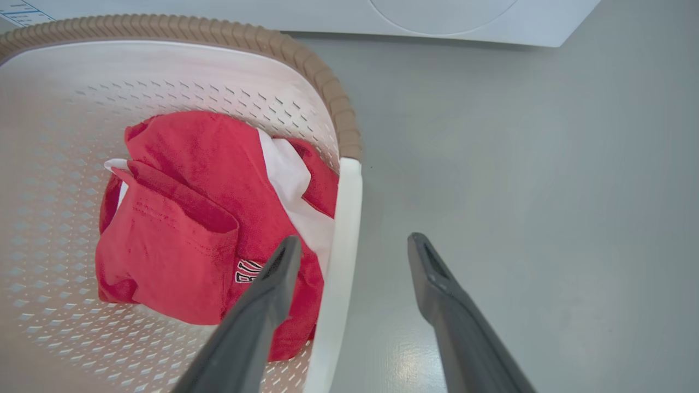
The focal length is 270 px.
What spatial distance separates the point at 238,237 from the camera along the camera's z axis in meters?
0.18

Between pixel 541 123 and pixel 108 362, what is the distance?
0.40m

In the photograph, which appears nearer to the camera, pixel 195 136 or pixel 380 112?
pixel 195 136

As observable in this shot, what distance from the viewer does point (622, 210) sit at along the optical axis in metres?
0.20

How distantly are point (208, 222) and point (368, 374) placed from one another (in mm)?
185

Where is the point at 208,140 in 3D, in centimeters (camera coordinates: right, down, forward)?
(-10.2, -4.2, 19.1)

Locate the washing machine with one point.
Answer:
(437, 17)

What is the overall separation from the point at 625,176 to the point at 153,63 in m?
0.35

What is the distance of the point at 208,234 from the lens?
0.17 meters

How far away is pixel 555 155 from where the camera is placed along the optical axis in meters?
0.21

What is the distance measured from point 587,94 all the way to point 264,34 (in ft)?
0.81

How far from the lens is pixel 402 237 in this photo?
9.09 inches

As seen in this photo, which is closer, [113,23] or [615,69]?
[113,23]

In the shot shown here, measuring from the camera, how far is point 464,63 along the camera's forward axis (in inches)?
8.89

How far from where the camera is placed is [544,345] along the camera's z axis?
0.680 feet

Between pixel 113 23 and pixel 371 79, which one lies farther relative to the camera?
pixel 371 79

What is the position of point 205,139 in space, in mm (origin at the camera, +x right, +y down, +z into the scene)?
(-104, -42, 191)

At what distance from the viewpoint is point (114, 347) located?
212mm
